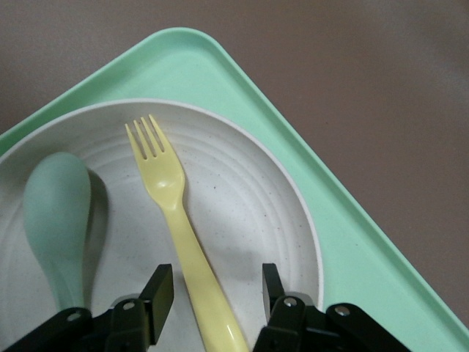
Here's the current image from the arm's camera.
[request] Distance from the grey-green spoon located at [57, 191] to the pale yellow fork located at [160, 168]? (in centimeters) Roughly is fine.
[reply] 6 cm.
[request] The grey-green spoon located at [57, 191], length end to end? (in centimeters) Roughly is fine.
[reply] 8 cm.
[request] how far is it the pale plate located at [250, 215] to the light-green tray located at [178, 64]
(in centimeters) Roughly is fine.
[reply] 12 cm.
